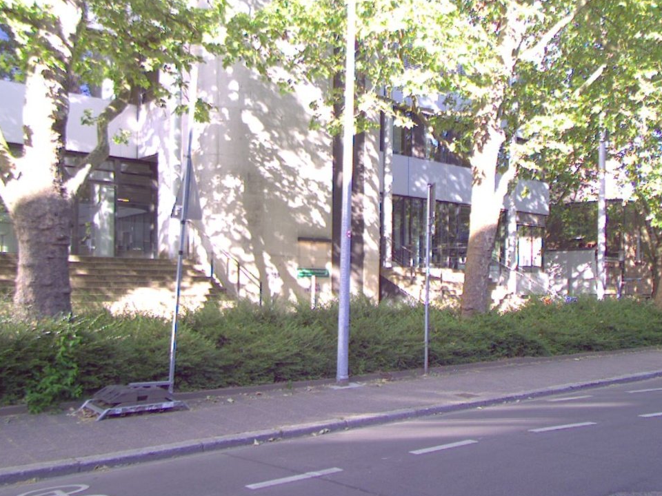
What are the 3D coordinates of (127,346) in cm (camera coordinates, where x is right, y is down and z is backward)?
(-257, 120, -861)

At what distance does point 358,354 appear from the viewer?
37.3 ft

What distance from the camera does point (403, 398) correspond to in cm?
942

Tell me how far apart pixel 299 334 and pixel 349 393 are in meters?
1.45

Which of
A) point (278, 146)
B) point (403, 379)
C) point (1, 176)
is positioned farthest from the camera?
point (278, 146)

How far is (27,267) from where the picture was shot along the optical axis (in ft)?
27.7

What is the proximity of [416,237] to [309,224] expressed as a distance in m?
13.0

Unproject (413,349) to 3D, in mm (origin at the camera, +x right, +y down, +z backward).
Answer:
(1438, 1709, -11840)

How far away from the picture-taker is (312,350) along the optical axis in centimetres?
1073

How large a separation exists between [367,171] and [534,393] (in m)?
12.7

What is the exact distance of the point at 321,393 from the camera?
31.7 ft

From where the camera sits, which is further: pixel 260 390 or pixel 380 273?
pixel 380 273

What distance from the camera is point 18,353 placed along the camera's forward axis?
764cm

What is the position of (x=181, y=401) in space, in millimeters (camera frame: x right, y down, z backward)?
(-1811, 1795, -8176)

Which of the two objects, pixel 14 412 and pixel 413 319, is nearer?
pixel 14 412

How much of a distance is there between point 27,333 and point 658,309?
56.1 ft

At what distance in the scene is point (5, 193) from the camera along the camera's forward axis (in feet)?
28.2

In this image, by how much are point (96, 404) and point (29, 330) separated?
4.04 feet

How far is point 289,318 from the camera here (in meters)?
11.3

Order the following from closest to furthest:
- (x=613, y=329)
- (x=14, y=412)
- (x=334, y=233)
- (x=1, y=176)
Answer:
1. (x=14, y=412)
2. (x=1, y=176)
3. (x=613, y=329)
4. (x=334, y=233)

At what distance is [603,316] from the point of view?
17.4 m

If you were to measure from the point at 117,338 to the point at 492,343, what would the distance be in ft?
24.2

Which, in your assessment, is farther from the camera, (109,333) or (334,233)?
(334,233)
